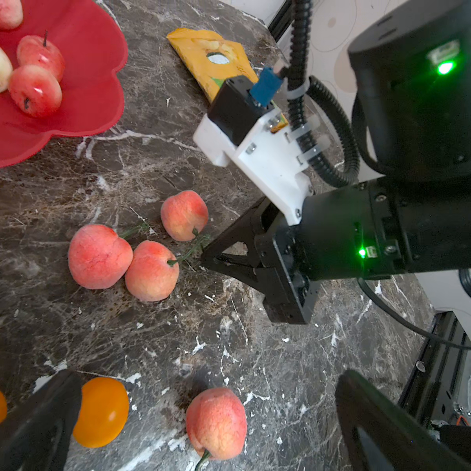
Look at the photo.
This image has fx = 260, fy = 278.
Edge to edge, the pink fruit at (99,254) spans 39 mm.
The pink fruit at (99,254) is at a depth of 173 mm.
